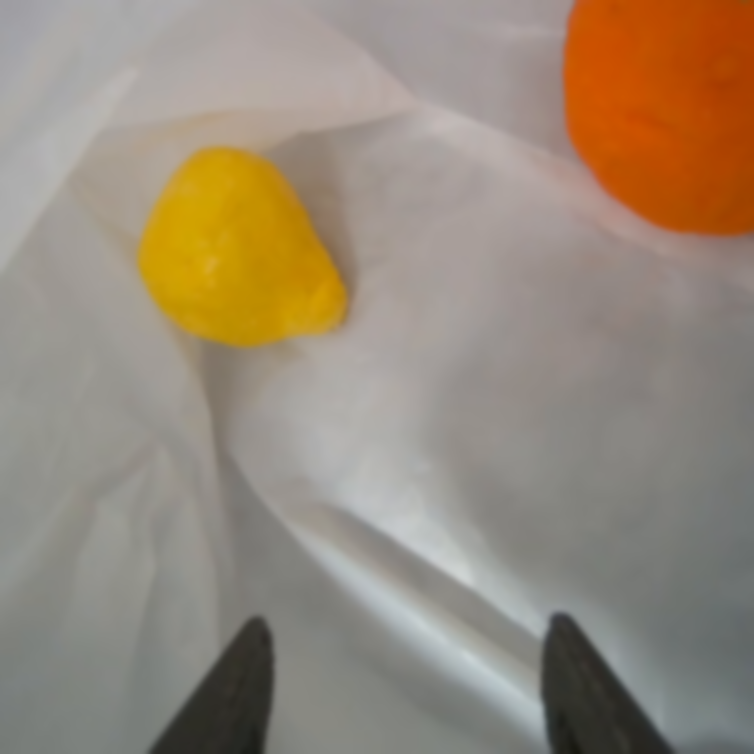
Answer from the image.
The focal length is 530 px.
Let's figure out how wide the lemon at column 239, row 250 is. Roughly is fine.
around 0.05 metres

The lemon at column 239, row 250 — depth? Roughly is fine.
around 0.14 metres

